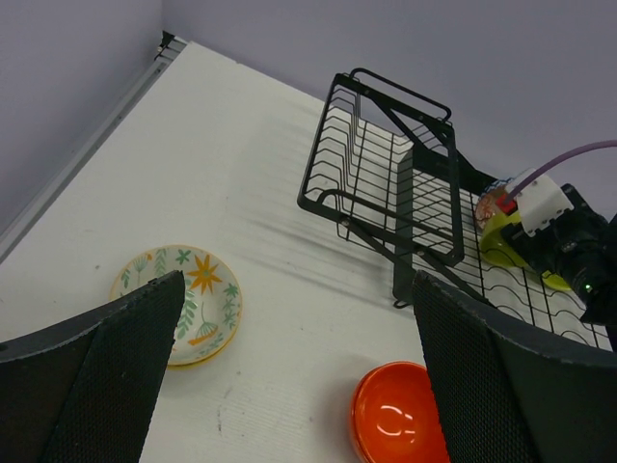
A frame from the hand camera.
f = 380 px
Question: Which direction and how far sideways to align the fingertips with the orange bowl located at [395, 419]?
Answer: 9.5 cm right

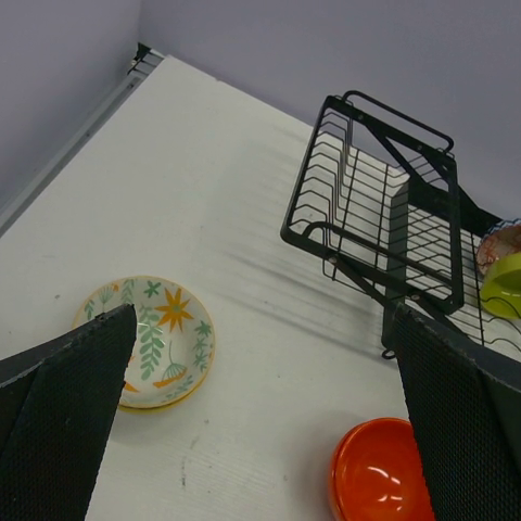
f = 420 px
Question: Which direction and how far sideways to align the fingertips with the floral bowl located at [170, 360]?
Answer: 9.8 cm left

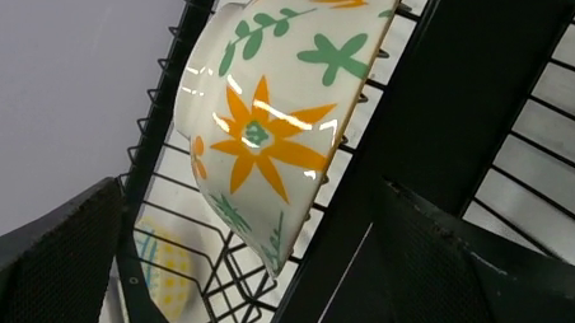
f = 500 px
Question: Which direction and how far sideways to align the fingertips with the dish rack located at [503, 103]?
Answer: 11.1 cm right

